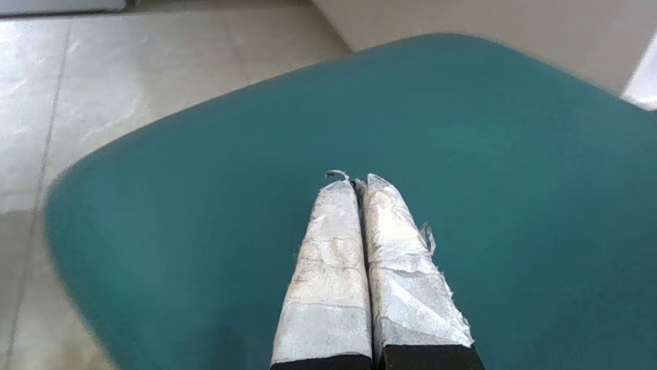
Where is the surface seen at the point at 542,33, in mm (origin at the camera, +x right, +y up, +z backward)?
(343, 242, -787)

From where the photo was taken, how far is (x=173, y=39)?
6.042ft

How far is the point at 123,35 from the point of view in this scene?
1.82 meters

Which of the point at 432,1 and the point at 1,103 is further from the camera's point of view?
the point at 1,103

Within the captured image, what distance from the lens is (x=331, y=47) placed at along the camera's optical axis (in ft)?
6.25

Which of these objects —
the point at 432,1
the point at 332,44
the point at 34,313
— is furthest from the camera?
the point at 332,44

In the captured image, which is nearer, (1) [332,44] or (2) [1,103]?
(2) [1,103]

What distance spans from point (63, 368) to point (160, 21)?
5.039 ft

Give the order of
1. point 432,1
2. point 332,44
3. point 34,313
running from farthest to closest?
point 332,44 → point 432,1 → point 34,313

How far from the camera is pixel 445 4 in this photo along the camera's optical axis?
1026 millimetres

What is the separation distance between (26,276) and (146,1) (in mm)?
1509

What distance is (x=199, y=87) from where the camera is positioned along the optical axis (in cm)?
158.7

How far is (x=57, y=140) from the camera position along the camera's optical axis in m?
1.29

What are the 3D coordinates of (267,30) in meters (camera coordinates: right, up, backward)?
(-0.252, 0.629, -1.983)

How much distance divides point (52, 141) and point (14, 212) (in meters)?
0.29

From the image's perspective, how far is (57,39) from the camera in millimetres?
1733

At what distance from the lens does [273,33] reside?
77.32 inches

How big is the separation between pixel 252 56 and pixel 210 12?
1.449 ft

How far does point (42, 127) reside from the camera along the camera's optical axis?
52.42 inches

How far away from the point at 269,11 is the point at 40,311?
1629mm

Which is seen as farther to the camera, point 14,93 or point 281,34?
point 281,34

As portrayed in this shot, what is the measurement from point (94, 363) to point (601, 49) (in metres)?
0.95

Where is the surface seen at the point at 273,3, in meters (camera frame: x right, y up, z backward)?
(-0.249, 0.818, -2.202)
